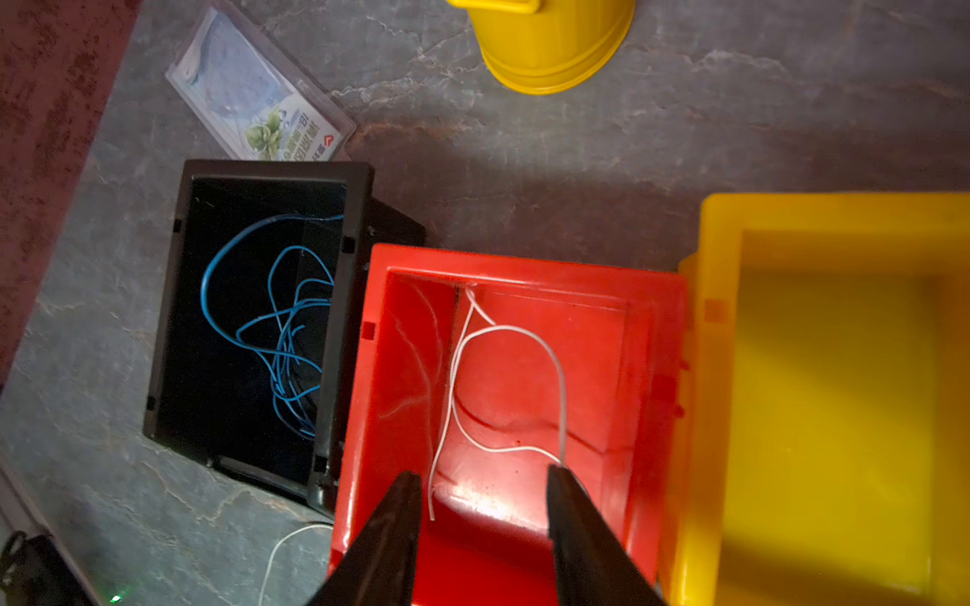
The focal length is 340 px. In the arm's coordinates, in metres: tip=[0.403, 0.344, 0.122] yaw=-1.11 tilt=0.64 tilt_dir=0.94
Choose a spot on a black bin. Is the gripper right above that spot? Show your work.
Black bin: pixel (210, 415)
Spot straight below the gripper: (540, 411)
Error right in the picture ≈ -0.190 m
Error up in the picture ≈ -0.007 m
Picture right, in the arm's axes = (cos(yaw), sin(yaw)) = (cos(-1.11), sin(-1.11)) = (0.445, -0.896)
Picture up, in the arm's axes = (-sin(yaw), cos(yaw)) = (0.896, 0.445)
Move = error right · picture right + error up · picture up = -0.190 · (0.445, -0.896) + (-0.007) · (0.896, 0.445) = (-0.091, 0.167) m
Goal = tip + move = (0.403, 0.344) + (-0.091, 0.167) = (0.312, 0.511) m
Length of the move = √((-0.091)² + 0.167²) = 0.190 m
Lined up (within 0.02 m)? 0.190 ≥ 0.02, so no
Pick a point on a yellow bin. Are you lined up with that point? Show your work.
Yellow bin: pixel (547, 43)
Spot straight below the gripper: (540, 411)
Error right in the picture ≈ 0.012 m
Error up in the picture ≈ 0.174 m
Picture right, in the arm's axes = (cos(yaw), sin(yaw)) = (cos(-1.11), sin(-1.11)) = (0.445, -0.896)
Picture up, in the arm's axes = (-sin(yaw), cos(yaw)) = (0.896, 0.445)
Move = error right · picture right + error up · picture up = 0.012 · (0.445, -0.896) + 0.174 · (0.896, 0.445) = (0.161, 0.067) m
Goal = tip + move = (0.403, 0.344) + (0.161, 0.067) = (0.564, 0.411) m
Length of the move = √(0.161² + 0.067²) = 0.174 m
Lined up (within 0.02 m)? 0.174 ≥ 0.02, so no
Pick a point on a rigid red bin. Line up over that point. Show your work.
Rigid red bin: pixel (476, 562)
Spot straight below the gripper: (540, 411)
Error right in the picture ≈ -0.035 m
Error up in the picture ≈ -0.080 m
Picture right, in the arm's axes = (cos(yaw), sin(yaw)) = (cos(-1.11), sin(-1.11)) = (0.445, -0.896)
Picture up, in the arm's axes = (-sin(yaw), cos(yaw)) = (0.896, 0.445)
Move = error right · picture right + error up · picture up = -0.035 · (0.445, -0.896) + (-0.080) · (0.896, 0.445) = (-0.087, -0.004) m
Goal = tip + move = (0.403, 0.344) + (-0.087, -0.004) = (0.316, 0.340) m
Length of the move = √((-0.087)² + (-0.004)²) = 0.087 m
Lined up already (within 0.02 m)? 0.087 ≥ 0.02, so no
